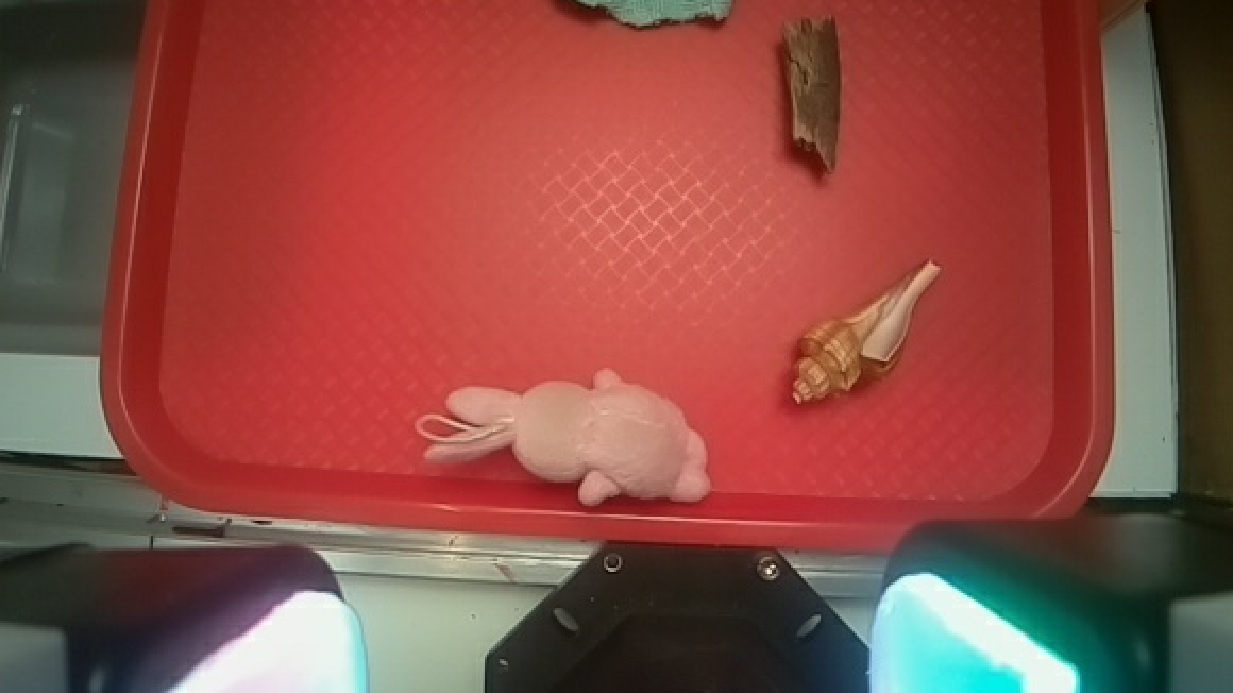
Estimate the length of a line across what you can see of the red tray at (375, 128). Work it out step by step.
Real size ~ 41.9 cm
Edges: (128, 155), (1106, 209)
Apparent size = sqrt((1106 - 128)**2 + (209 - 155)**2) = 979 px
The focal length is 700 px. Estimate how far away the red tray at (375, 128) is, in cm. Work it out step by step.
Depth = focal length * real size / apparent size = 700 * 41.9 / 979 = 30.0 cm
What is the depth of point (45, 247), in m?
0.306
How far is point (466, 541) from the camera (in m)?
0.290
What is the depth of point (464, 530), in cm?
27.8
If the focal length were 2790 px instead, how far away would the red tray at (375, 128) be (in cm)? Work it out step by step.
Depth = focal length * real size / apparent size = 2790 * 41.9 / 979 = 119.4 cm
